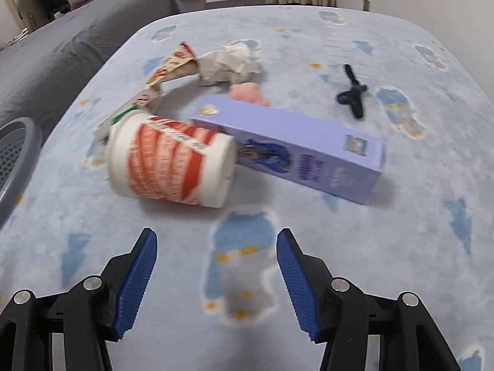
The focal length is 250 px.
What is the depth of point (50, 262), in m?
0.190
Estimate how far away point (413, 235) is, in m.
0.149
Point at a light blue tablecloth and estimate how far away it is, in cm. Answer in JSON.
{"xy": [419, 226], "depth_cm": 15.1}
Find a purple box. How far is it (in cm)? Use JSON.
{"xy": [297, 148], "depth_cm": 16.7}
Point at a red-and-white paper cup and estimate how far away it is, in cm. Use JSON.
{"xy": [174, 164], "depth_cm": 16.2}
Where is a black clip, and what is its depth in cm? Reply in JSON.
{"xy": [352, 95], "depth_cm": 23.1}
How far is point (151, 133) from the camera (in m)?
0.168
